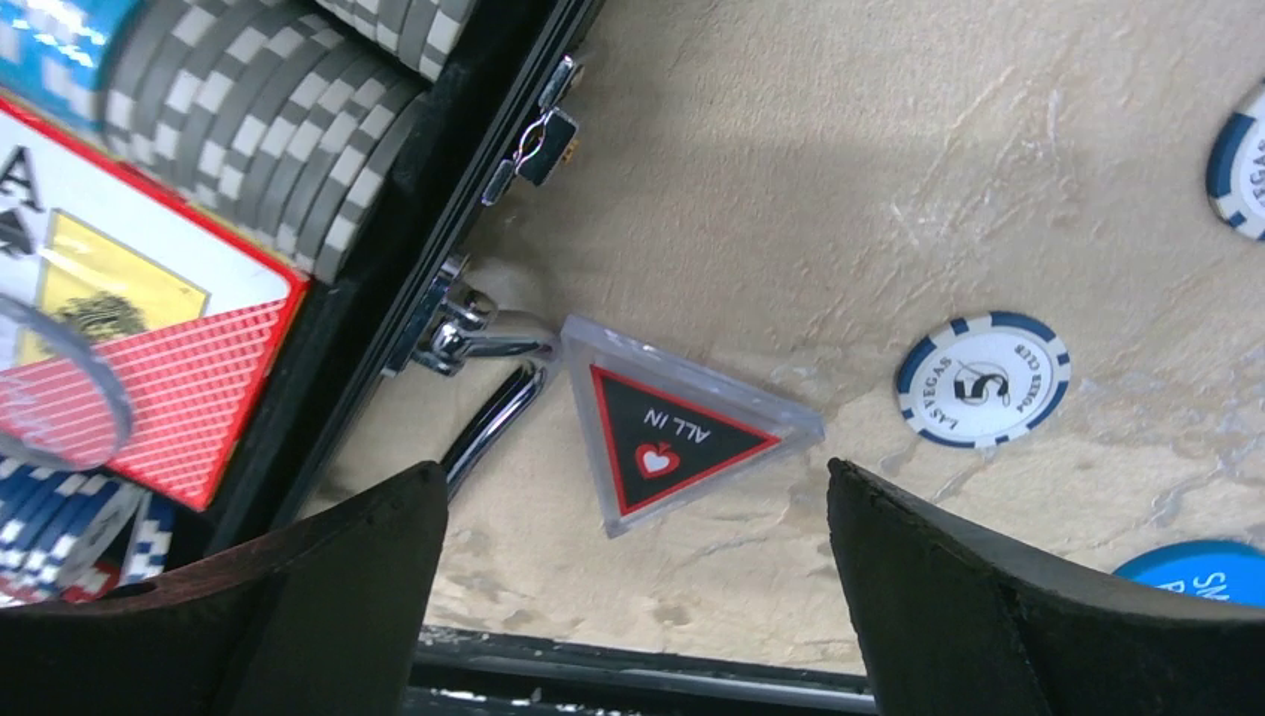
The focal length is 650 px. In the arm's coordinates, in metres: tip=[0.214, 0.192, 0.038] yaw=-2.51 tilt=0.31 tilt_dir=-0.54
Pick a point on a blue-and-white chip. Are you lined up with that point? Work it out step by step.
Blue-and-white chip: pixel (986, 372)
Going straight down, the gripper lands at: (647, 424)
Offset right in the image ~ 0.083 m
Offset up in the image ~ 0.017 m
Image right, in the arm's axes = (cos(yaw), sin(yaw)) = (cos(-2.51), sin(-2.51)) = (-0.807, -0.590)
Image up, in the arm's axes = (-sin(yaw), cos(yaw)) = (0.590, -0.807)
Move = offset right * image right + offset up * image up = 0.083 * (-0.807, -0.590) + 0.017 * (0.590, -0.807) = (-0.057, -0.063) m
New position = tip + move = (0.214, 0.192) + (-0.057, -0.063) = (0.157, 0.129) m
Distance to move = sqrt((-0.057)**2 + (-0.063)**2) = 0.085 m
Lined up (within 0.02 m)? 0.085 >= 0.02, so no
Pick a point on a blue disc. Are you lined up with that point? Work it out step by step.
Blue disc: pixel (1206, 567)
Going straight down, the gripper lands at: (647, 424)
Offset right in the image ~ 0.160 m
Offset up in the image ~ -0.043 m
Image right, in the arm's axes = (cos(yaw), sin(yaw)) = (cos(-2.51), sin(-2.51)) = (-0.807, -0.590)
Image up, in the arm's axes = (-sin(yaw), cos(yaw)) = (0.590, -0.807)
Move = offset right * image right + offset up * image up = 0.160 * (-0.807, -0.590) + (-0.043) * (0.590, -0.807) = (-0.154, -0.060) m
New position = tip + move = (0.214, 0.192) + (-0.154, -0.060) = (0.060, 0.132) m
Distance to move = sqrt((-0.154)**2 + (-0.060)**2) = 0.165 m
Lined up (within 0.02 m)? 0.165 >= 0.02, so no
